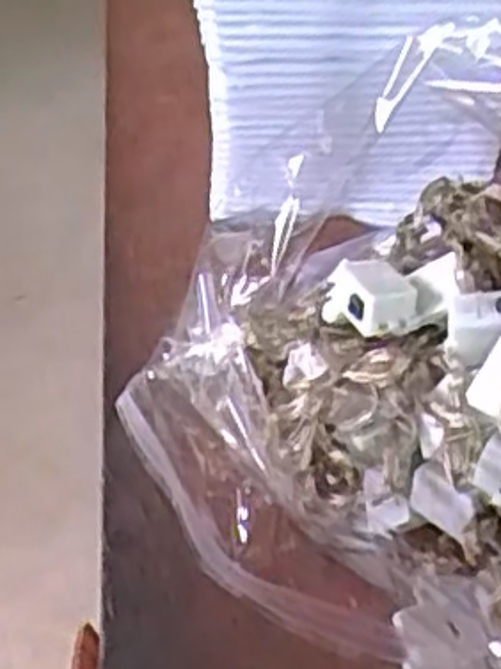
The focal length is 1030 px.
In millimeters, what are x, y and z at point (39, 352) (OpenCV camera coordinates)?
(-301, 26, 1482)

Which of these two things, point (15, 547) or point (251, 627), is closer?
point (251, 627)

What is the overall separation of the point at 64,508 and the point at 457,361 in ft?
3.447

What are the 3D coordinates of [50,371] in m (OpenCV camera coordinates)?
(-0.281, 0.053, 1.459)

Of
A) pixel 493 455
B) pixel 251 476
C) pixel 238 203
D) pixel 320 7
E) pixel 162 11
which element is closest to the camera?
pixel 493 455

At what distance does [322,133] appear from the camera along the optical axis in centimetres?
44.9

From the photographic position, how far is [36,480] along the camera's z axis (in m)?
1.335

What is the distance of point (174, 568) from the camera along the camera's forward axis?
1.202 feet

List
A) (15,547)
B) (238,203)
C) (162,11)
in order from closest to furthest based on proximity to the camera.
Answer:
(238,203), (162,11), (15,547)

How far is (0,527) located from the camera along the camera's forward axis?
1.270 m

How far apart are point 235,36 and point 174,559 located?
0.212 m

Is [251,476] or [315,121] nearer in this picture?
[251,476]

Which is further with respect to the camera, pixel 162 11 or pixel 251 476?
pixel 162 11

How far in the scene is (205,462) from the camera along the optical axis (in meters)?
0.356

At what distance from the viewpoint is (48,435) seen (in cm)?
138.2

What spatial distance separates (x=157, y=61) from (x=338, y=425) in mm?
350

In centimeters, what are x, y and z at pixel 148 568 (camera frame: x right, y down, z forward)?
(-3.6, 8.4, 36.8)

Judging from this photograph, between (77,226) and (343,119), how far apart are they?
1.090 m

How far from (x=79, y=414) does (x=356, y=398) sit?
1.119 metres

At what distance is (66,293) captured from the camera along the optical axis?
1.487m

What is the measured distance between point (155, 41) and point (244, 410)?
1.128 ft

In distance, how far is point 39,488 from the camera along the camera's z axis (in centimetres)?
132.1

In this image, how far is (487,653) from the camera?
331 millimetres
